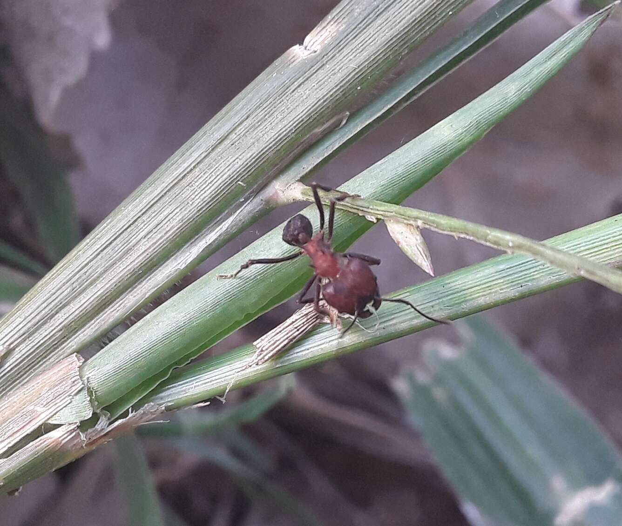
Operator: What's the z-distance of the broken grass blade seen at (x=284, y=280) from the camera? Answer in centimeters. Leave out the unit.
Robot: 5.0
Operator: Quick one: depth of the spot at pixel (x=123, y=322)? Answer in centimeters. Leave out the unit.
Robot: 5.0
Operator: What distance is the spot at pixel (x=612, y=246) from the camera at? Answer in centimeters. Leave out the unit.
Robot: 4.3
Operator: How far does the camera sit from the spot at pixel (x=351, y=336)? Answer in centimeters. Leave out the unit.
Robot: 4.7
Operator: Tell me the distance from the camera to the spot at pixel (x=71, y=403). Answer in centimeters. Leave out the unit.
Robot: 4.8
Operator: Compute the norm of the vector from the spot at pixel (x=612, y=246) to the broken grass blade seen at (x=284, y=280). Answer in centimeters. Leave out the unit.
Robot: 2.1
